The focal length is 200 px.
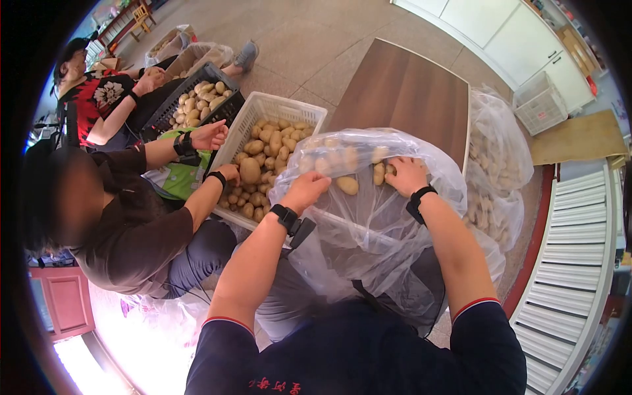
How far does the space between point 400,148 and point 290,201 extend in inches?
12.75

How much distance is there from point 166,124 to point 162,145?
51.9 centimetres

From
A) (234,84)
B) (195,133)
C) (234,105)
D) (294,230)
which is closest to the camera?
(294,230)

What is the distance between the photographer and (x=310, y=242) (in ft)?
1.84

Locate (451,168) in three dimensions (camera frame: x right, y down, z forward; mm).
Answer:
(305, -98, 442)

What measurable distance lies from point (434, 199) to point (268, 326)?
1.654 feet

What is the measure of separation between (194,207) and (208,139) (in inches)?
8.14

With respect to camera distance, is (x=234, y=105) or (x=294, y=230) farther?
(x=234, y=105)

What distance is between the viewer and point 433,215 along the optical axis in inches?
16.39

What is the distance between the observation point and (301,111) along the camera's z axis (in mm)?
705

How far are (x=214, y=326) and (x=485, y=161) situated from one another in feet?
3.99

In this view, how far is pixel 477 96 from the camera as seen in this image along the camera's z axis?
0.92 m

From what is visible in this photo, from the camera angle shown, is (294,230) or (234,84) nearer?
(294,230)

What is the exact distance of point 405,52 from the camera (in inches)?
27.77

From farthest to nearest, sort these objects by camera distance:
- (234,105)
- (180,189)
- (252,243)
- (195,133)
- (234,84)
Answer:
(234,84) > (234,105) > (180,189) > (195,133) > (252,243)

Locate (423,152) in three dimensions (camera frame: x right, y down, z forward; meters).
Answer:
(0.228, -0.134, 0.447)

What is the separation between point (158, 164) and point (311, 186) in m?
0.49

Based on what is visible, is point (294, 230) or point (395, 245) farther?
point (395, 245)

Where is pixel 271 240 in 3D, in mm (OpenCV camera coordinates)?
(-108, 61, 357)

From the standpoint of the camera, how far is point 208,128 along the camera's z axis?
46.0cm

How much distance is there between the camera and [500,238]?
859 millimetres

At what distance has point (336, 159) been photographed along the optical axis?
1.912 ft

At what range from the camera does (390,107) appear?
2.183ft
